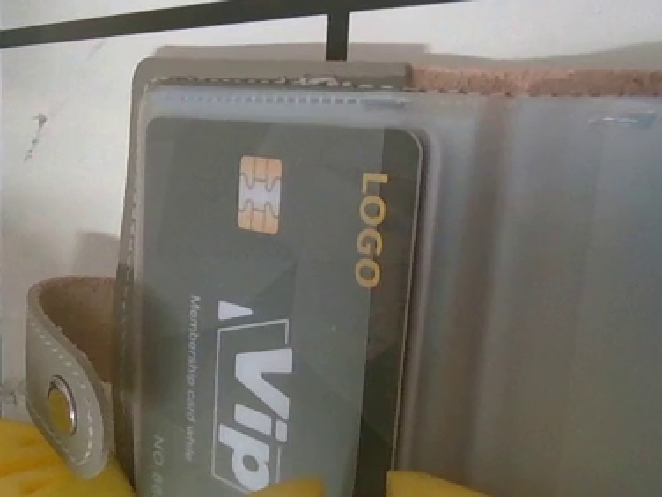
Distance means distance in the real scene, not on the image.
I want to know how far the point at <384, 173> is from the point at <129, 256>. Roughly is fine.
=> around 58mm
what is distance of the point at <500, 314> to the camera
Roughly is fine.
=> around 81mm
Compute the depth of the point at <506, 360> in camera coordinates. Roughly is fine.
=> around 81mm
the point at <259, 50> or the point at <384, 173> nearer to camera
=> the point at <384, 173>
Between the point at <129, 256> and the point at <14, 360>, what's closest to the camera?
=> the point at <129, 256>
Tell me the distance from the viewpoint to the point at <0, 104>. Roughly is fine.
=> around 161mm
